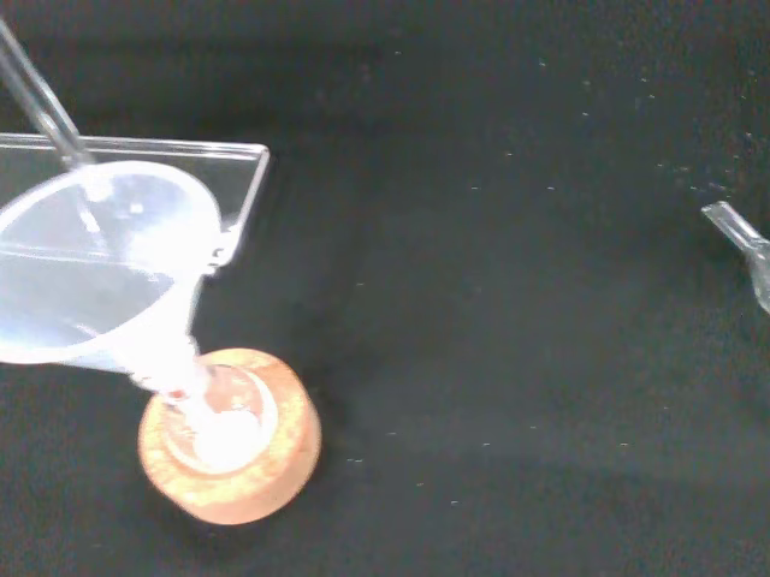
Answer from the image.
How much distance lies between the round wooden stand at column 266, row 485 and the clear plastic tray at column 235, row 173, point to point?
0.226 m
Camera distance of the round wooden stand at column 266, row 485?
0.326 m
